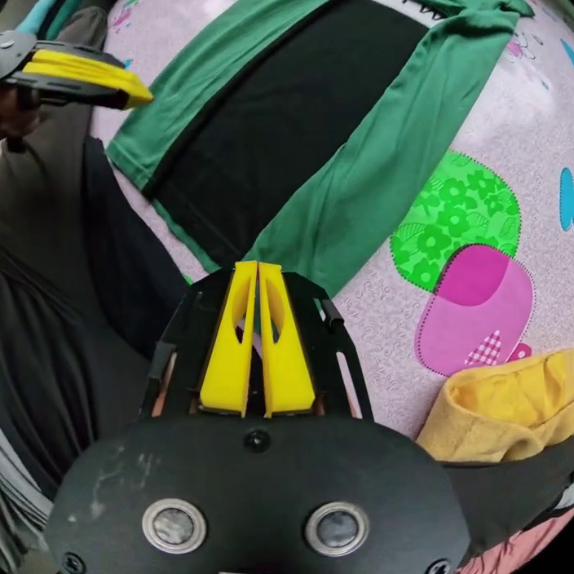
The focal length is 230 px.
Depth ordering question: pixel [99, 307] in front of pixel [267, 94] relative to the camera? Write 1 for yes and 0 for no. Answer: 0
Which is further into the scene, pixel [212, 108] or pixel [117, 165]? Answer: pixel [117, 165]
Along the viewing direction, how far away is pixel [314, 218]? Answer: 19.4 cm
Estimate depth: pixel [107, 339]. Answer: 21.5 cm
Checking: how far is pixel [107, 203] from my camera right now? Answer: 22.6 cm
